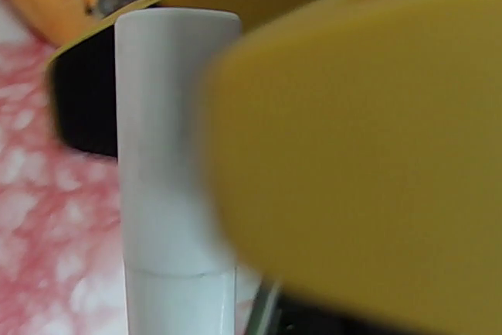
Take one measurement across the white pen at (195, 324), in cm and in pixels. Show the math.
Actual size: about 1.4 cm
Edges: (128, 324), (233, 324)
Apparent size = 233 - 128 = 105 px
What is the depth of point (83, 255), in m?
0.324
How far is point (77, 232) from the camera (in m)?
0.328
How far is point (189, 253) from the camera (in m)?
0.063
